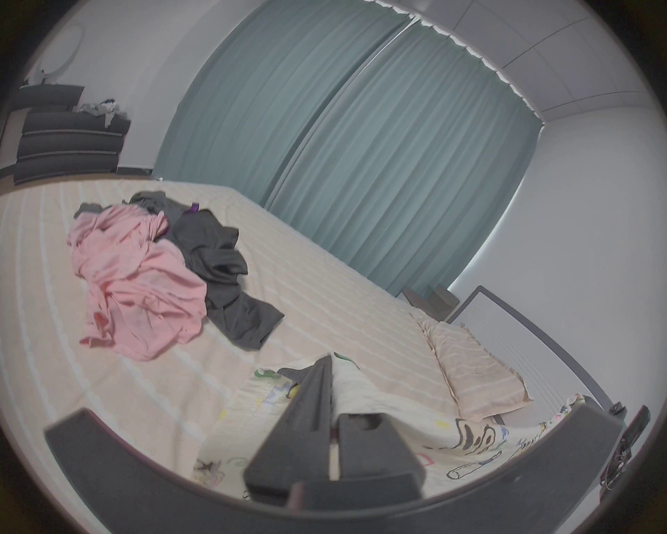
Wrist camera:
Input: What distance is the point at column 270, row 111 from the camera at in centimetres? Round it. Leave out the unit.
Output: 116
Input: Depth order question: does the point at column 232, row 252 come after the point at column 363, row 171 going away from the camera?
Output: nope
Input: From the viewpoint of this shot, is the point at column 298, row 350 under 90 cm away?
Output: yep
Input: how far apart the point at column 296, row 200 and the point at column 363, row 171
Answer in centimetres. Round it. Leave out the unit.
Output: 57
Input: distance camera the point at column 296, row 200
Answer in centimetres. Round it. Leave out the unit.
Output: 137
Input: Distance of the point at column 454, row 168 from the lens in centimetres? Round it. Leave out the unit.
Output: 117
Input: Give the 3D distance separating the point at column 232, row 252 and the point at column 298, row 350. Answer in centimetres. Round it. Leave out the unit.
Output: 27
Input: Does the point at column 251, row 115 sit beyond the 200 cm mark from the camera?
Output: nope
